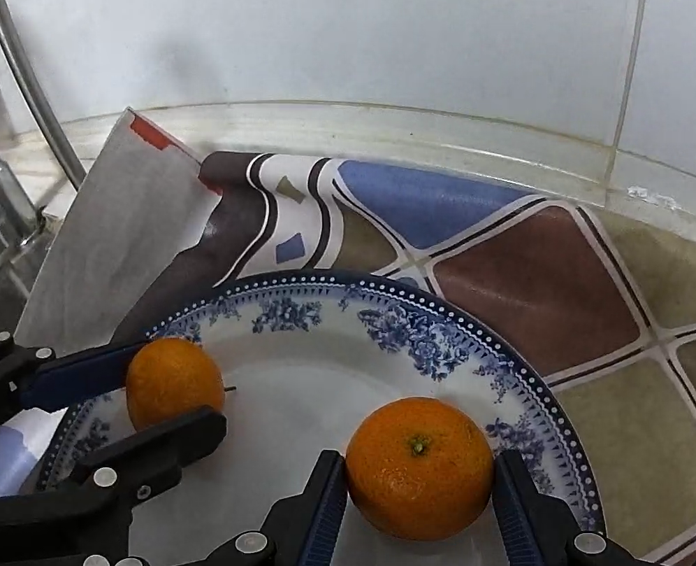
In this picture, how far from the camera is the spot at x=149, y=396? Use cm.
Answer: 13.7 centimetres
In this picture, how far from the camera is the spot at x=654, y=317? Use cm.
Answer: 13.6 centimetres
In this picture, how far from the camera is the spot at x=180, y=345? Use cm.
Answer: 14.7 centimetres
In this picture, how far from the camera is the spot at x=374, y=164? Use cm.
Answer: 17.9 centimetres
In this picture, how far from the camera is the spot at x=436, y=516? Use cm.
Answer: 9.5 centimetres
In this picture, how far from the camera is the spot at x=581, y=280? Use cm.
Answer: 14.7 centimetres
